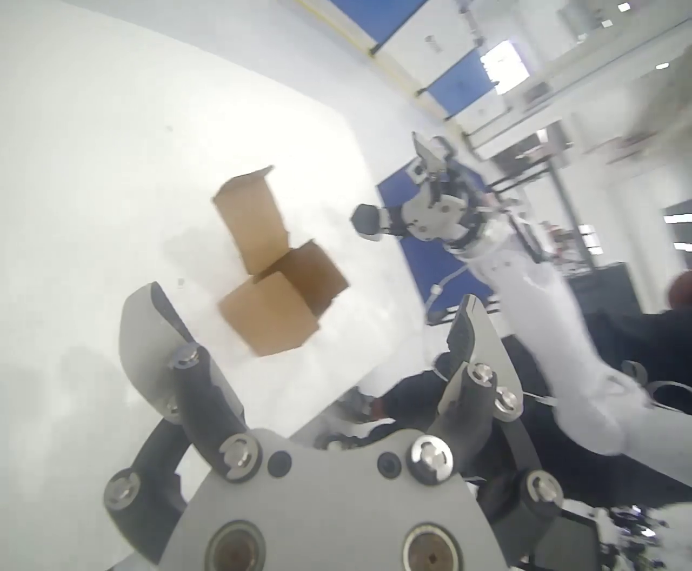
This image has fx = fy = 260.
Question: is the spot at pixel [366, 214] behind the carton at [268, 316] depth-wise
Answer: yes

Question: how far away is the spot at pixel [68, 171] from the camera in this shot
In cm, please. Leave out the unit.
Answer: 23.2

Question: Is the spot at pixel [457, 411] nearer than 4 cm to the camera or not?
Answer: no

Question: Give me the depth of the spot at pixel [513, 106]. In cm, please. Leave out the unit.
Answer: 465.3

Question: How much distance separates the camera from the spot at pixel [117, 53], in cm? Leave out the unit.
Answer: 29.6

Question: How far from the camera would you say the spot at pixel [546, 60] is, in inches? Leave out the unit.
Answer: 164.6

